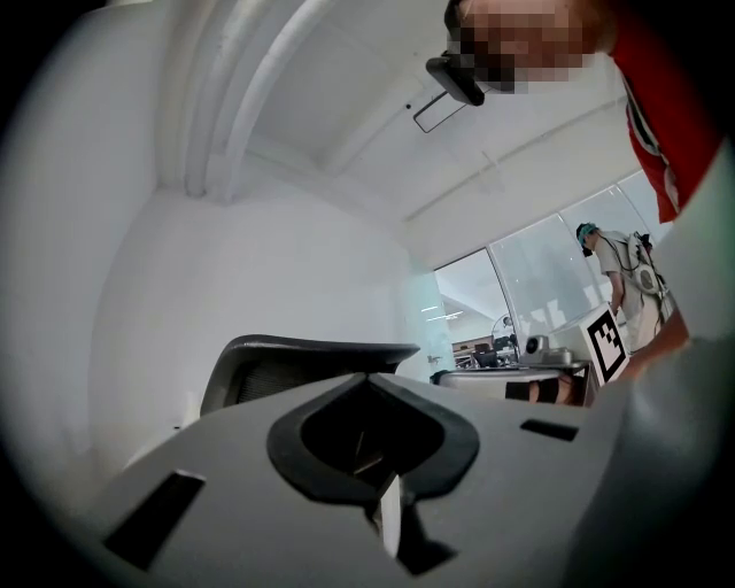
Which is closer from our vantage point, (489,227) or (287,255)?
(287,255)

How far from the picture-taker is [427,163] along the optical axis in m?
2.013

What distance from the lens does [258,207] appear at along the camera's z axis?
1.185 metres

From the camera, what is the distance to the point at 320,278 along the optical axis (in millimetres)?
1394

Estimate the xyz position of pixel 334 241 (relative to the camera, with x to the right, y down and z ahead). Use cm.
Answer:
(-31.9, -50.2, 162.1)

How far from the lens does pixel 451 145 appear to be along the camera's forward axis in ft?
5.891

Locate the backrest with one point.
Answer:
[304,354]

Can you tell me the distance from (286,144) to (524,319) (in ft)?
12.599

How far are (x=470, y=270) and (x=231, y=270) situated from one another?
307.4 centimetres

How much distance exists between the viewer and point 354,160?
6.306ft

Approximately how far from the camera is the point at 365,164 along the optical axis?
6.540 feet

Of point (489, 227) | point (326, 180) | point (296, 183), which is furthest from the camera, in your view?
point (489, 227)

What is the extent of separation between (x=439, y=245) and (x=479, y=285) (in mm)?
940

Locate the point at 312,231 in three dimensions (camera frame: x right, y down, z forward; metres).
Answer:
(-0.499, -0.568, 1.492)

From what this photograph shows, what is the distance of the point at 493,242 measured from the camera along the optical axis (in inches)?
90.69

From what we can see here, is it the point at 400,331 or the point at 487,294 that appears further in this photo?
the point at 487,294

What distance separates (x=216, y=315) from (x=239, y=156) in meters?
0.934

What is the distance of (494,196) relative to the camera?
212.8cm
